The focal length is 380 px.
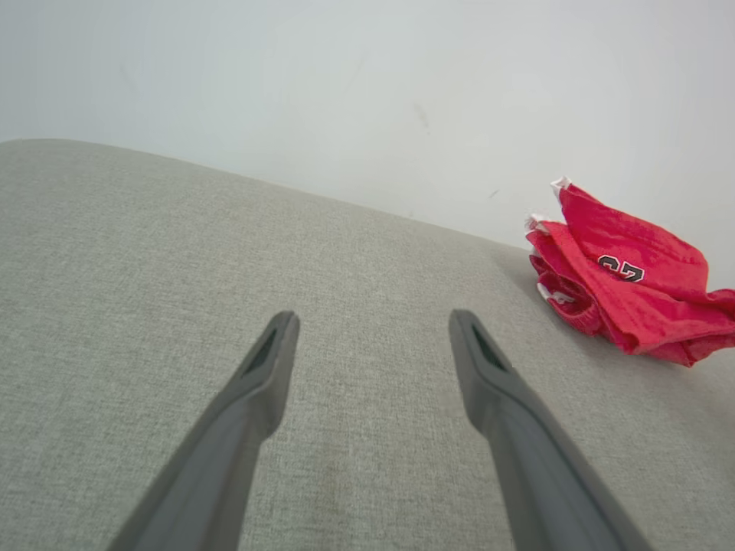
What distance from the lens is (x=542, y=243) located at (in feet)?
1.04

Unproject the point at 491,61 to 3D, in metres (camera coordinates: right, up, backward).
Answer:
(0.171, 0.296, -0.507)

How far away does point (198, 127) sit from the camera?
53.9 cm

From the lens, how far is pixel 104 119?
1.741 feet

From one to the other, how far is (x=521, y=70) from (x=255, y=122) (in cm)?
38.4

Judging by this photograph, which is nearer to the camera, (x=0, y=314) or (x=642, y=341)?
(x=0, y=314)

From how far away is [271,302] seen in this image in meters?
0.23

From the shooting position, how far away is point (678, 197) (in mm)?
634

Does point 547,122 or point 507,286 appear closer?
point 507,286

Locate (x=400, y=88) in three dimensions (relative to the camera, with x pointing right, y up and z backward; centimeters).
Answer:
(4.5, 26.4, -52.0)

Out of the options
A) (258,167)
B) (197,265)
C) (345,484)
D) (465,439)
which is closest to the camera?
(345,484)

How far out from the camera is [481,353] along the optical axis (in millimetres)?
86

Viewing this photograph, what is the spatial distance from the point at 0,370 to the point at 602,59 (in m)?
0.70

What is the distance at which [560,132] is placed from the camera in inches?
22.25

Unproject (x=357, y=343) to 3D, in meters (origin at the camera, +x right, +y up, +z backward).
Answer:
(-0.006, -0.040, -0.224)

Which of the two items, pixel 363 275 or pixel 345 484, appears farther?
pixel 363 275

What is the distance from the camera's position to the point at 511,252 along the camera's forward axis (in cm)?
40.5

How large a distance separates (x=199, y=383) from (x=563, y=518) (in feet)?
0.54

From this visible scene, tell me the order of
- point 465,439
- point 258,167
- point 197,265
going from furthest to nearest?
point 258,167 → point 197,265 → point 465,439

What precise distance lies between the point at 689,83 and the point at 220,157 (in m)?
0.71

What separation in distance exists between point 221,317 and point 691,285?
0.34 m

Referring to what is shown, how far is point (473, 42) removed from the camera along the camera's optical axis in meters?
0.49

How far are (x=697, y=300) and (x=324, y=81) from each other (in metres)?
0.48
